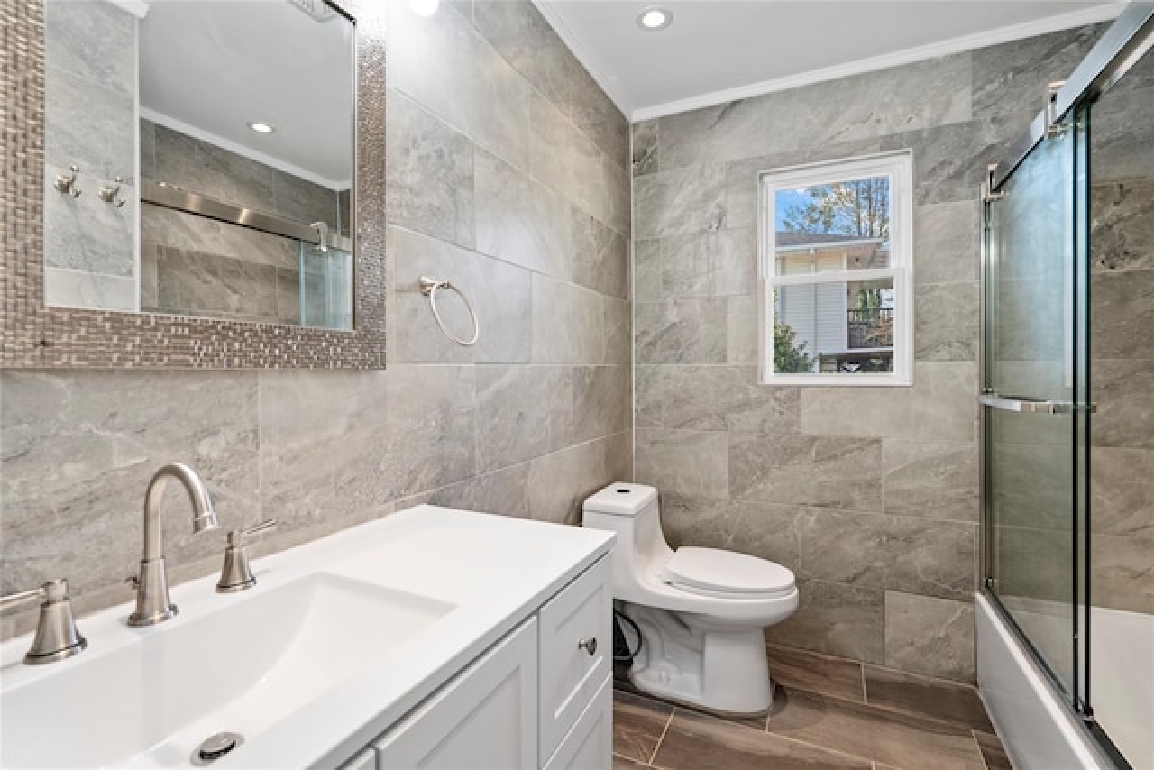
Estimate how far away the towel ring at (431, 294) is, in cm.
135.2
